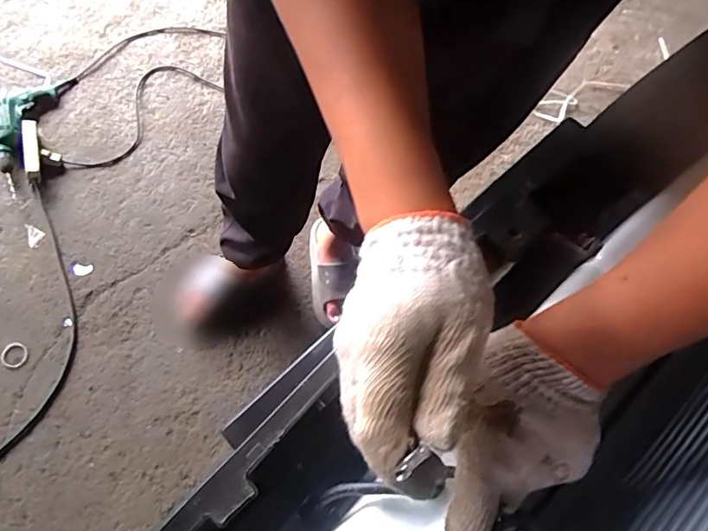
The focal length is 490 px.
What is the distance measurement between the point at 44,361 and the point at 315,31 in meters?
1.001

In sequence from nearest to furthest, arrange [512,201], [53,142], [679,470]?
[679,470] < [512,201] < [53,142]

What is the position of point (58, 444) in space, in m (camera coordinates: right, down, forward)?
(-0.606, 0.368, 0.930)

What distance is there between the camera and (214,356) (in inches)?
40.37

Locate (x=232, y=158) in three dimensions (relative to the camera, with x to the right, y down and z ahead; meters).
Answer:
(-0.170, -0.147, 0.662)

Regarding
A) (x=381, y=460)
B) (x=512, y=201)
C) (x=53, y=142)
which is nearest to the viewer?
(x=381, y=460)

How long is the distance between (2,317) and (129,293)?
287mm

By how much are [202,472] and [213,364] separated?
22.1 centimetres

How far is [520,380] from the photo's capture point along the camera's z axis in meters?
0.327

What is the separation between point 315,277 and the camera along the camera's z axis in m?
1.113

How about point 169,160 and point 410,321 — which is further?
point 169,160

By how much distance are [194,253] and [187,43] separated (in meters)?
0.623

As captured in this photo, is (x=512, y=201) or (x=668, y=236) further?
(x=512, y=201)

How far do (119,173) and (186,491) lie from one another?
757 mm

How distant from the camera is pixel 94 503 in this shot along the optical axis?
901 millimetres

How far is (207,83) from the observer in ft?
4.178

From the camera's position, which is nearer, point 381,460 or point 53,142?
point 381,460

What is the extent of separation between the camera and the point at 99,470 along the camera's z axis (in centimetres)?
92.4

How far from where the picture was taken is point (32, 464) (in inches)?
35.89

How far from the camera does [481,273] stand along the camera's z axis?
0.271m

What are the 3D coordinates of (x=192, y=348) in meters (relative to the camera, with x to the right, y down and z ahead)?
(-0.353, 0.182, 1.024)

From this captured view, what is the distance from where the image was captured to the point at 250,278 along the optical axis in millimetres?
1111

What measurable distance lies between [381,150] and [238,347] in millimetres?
855
